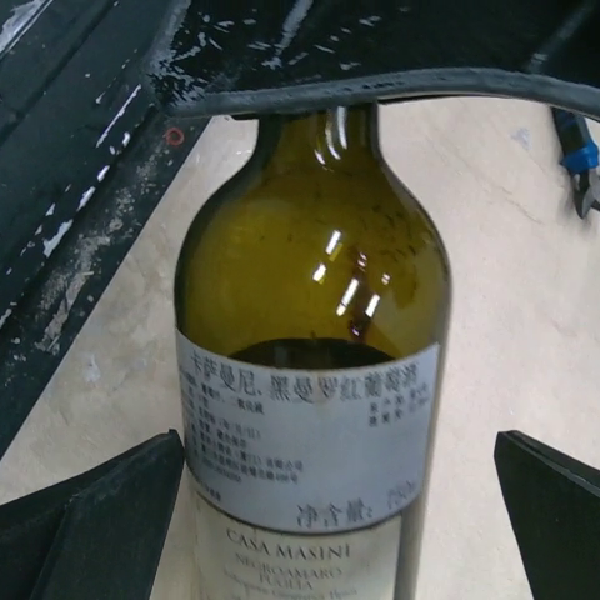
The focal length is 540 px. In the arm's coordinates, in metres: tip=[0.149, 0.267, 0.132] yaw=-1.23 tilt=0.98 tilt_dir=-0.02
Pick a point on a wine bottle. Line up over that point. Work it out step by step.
Wine bottle: pixel (313, 278)
Going straight down, the gripper lands at: (338, 440)
Gap right in the picture ≈ -0.021 m
Gap up in the picture ≈ 0.037 m
Picture right, in the arm's axes = (cos(yaw), sin(yaw)) = (cos(-1.23), sin(-1.23)) = (0.334, -0.942)
Picture up, in the arm's axes = (-sin(yaw), cos(yaw)) = (0.942, 0.334)
Move = gap right × picture right + gap up × picture up = -0.021 × (0.334, -0.942) + 0.037 × (0.942, 0.334) = (0.028, 0.032) m
New position = tip + move = (0.149, 0.267) + (0.028, 0.032) = (0.177, 0.299) m
Distance to move = √(0.028² + 0.032²) = 0.043 m
Lined up before moving (within 0.02 m)? 0.043 ≥ 0.02, so no
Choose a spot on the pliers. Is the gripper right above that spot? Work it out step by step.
Pliers: pixel (596, 188)
Going straight down, the gripper lands at: (338, 440)
Gap right in the picture ≈ 0.260 m
Gap up in the picture ≈ 0.154 m
Picture right, in the arm's axes = (cos(yaw), sin(yaw)) = (cos(-1.23), sin(-1.23)) = (0.334, -0.942)
Picture up, in the arm's axes = (-sin(yaw), cos(yaw)) = (0.942, 0.334)
Move = gap right × picture right + gap up × picture up = 0.260 × (0.334, -0.942) + 0.154 × (0.942, 0.334) = (0.232, -0.193) m
New position = tip + move = (0.149, 0.267) + (0.232, -0.193) = (0.381, 0.074) m
Distance to move = √(0.232² + (-0.193)²) = 0.302 m
Lined up (within 0.02 m)? 0.302 ≥ 0.02, so no
